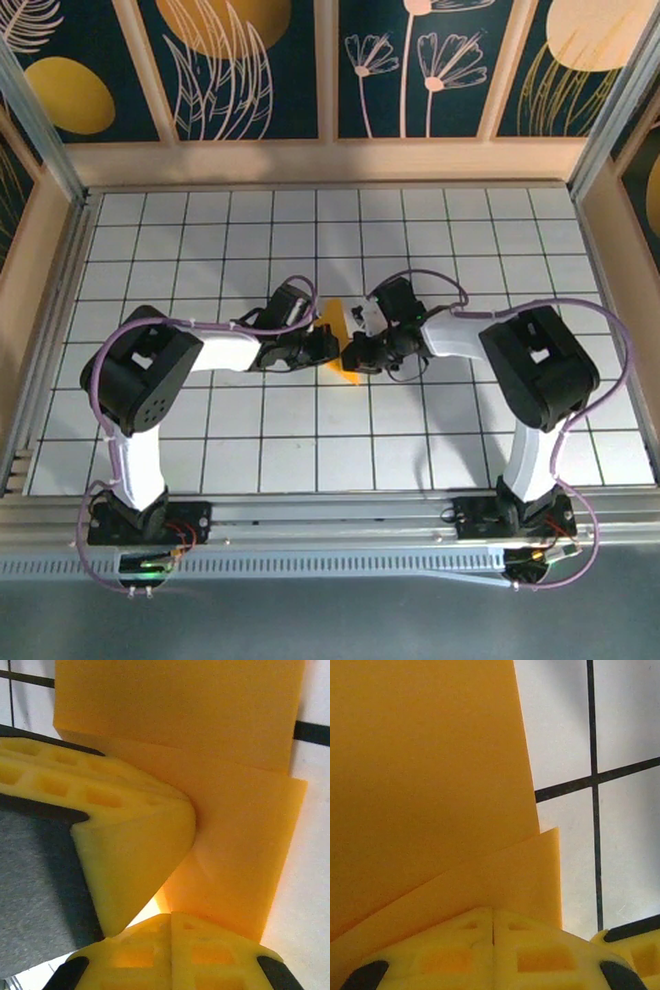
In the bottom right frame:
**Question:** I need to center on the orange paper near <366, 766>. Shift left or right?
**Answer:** left

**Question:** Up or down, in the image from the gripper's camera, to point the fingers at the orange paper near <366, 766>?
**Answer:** up

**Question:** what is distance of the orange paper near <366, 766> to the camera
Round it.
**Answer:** about 7 cm

